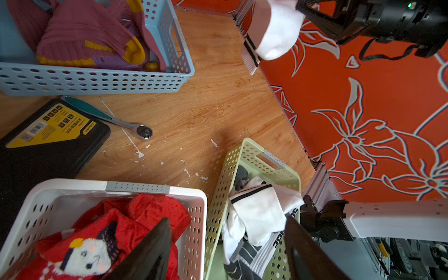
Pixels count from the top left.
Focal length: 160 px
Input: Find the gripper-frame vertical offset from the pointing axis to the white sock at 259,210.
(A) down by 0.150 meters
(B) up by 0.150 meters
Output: (A)
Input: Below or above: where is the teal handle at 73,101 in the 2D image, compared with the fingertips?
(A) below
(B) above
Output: (B)
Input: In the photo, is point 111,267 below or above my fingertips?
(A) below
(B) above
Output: (A)
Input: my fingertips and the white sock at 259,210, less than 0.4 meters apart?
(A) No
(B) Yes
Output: (B)
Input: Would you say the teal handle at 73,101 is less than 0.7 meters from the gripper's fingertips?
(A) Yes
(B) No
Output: (A)
